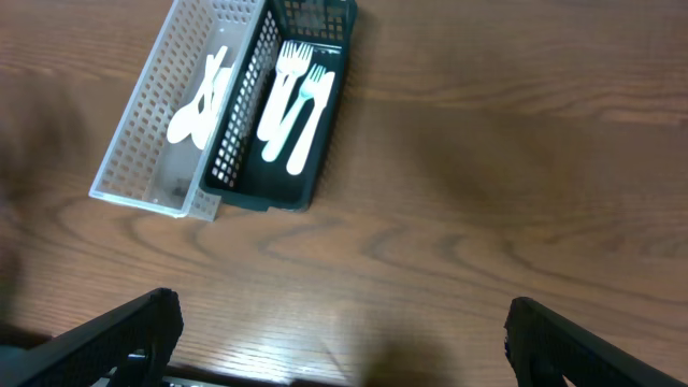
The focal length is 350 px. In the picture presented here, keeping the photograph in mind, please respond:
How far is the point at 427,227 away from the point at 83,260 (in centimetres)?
46.3

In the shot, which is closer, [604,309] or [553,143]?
[604,309]

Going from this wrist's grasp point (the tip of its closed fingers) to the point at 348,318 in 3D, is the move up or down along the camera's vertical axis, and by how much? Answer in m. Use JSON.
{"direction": "down", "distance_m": 0.119}

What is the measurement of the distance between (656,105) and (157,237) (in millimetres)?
699

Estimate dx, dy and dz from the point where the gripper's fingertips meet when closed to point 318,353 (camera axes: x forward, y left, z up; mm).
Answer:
(319, 26, -157)

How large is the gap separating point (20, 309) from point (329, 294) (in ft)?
1.344

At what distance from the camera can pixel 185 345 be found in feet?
1.403

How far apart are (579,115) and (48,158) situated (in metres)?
0.768

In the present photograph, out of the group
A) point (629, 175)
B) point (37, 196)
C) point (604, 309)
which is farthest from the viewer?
point (37, 196)

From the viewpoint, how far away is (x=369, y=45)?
1.738 feet

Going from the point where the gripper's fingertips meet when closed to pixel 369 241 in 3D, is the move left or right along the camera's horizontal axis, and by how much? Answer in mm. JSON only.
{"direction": "right", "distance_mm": 36}

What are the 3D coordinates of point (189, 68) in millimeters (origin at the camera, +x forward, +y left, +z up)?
(529, 230, 189)

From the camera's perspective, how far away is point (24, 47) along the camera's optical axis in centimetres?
58.2

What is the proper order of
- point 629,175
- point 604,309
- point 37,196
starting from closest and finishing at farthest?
point 604,309 → point 629,175 → point 37,196

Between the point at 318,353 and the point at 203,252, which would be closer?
the point at 318,353

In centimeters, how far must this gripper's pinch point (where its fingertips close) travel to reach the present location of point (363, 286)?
34.8

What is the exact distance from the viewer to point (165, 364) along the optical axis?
9.1cm

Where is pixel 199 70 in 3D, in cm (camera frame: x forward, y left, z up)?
(54.1, 22.1, 19.0)

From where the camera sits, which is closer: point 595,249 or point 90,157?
point 595,249

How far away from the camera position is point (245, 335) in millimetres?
426

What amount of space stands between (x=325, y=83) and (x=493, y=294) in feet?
1.176

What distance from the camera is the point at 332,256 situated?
17.52 inches

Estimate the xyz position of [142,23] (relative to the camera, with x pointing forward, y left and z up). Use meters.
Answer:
(0.577, 0.332, 0.282)

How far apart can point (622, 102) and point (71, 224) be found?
0.783 meters

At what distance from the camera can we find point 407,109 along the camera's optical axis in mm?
495

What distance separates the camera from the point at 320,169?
479 mm

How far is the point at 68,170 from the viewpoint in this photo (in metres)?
0.510
